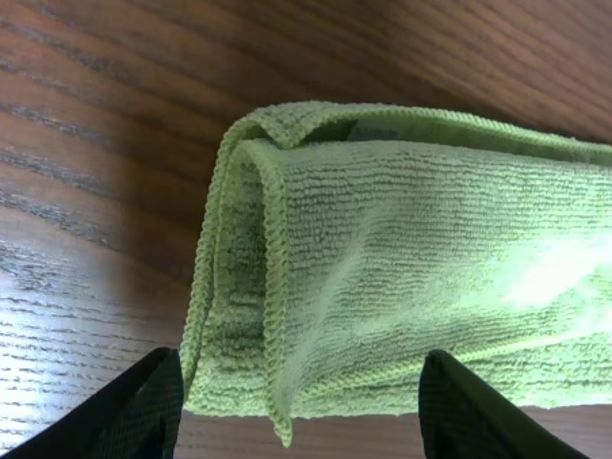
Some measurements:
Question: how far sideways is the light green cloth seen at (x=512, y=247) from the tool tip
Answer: 75 millimetres right

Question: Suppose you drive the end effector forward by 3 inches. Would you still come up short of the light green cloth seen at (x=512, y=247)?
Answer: no

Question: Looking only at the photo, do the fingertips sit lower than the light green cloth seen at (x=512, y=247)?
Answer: yes

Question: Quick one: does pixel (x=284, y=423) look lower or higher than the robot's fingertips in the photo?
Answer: lower

